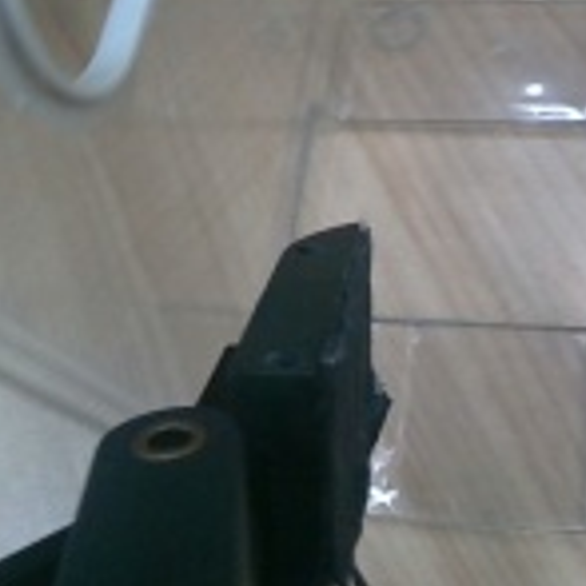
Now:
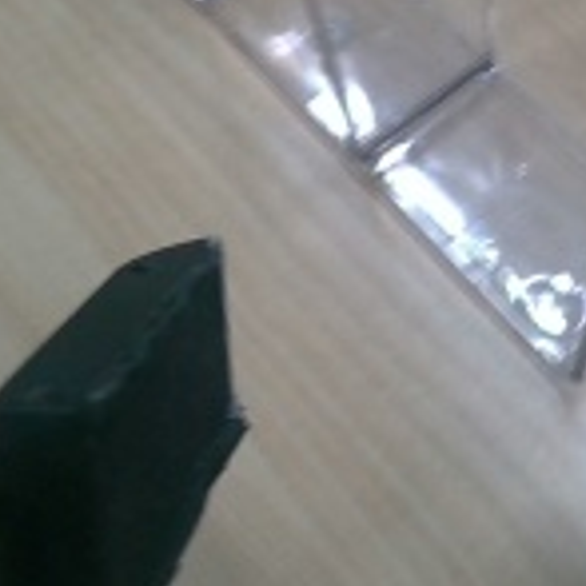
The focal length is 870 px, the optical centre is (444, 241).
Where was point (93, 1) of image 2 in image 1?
[512, 84]
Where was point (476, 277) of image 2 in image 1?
out of view
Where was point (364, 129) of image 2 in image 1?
out of view
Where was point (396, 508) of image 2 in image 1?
out of view
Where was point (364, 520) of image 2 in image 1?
out of view
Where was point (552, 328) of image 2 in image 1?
out of view
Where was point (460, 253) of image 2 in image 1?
out of view
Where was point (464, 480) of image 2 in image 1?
out of view
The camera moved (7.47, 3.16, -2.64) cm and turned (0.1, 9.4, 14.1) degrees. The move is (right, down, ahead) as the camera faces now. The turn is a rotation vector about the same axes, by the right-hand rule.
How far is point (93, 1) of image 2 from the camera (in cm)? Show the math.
Match in image 1: (512, 84)
Lens distortion: small
Without the rotation = (512, 84) rotated by (-0.1, -9.4, -14.1) degrees = (330, 91)
Parallax in x = 330 − 93 = 237 px
Pixels from centre = 330 − 444 = -114 px
Depth = (focal length × move right − pixels from centre × move ahead) / parallax = (870 × 7.47 − (-114) × (-2.64)) / 237 = (6498.9 − 300.96) / 237 = 6197.94 / 237 = 26.2 cm
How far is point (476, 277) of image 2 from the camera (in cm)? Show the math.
Match in image 1: out of view, so can't triangulate
Depth by eye ≈ 21.4 cm
